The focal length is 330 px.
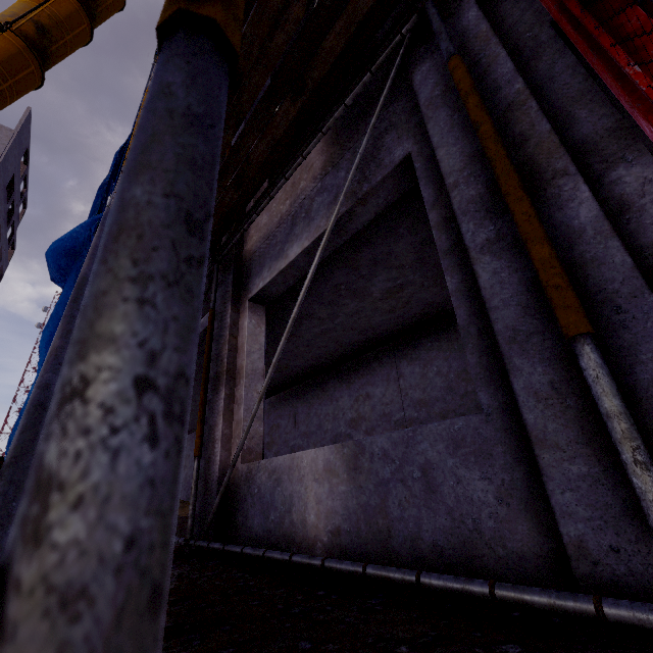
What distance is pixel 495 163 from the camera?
1718mm

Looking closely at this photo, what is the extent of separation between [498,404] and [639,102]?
4.57 ft

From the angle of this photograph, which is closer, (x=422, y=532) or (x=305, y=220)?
(x=422, y=532)

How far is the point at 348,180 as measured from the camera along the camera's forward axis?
9.57 ft

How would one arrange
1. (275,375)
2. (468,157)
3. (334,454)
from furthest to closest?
(275,375)
(334,454)
(468,157)

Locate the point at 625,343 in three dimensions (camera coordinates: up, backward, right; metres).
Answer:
(-0.07, -1.30, 1.19)

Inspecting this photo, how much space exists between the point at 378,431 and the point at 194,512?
456 centimetres

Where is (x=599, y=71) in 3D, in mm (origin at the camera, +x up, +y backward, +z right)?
(1155, -1481, 1238)

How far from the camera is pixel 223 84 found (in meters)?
0.36

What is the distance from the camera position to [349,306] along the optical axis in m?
6.05

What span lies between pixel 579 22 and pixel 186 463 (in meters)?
18.4

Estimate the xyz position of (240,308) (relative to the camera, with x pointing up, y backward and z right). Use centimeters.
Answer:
(27, -488, -129)

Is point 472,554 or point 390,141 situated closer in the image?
point 472,554

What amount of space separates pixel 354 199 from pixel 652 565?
122 inches

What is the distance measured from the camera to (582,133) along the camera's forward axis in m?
1.76

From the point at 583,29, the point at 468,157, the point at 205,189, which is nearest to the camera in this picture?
the point at 205,189

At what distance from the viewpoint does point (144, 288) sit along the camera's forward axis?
0.21 metres

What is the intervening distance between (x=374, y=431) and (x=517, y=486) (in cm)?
607

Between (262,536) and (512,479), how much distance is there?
8.03 ft

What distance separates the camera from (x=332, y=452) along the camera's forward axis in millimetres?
2643

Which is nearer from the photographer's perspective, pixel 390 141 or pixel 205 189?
pixel 205 189

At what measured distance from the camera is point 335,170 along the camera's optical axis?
370 cm

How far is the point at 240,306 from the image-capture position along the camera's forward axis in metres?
4.89
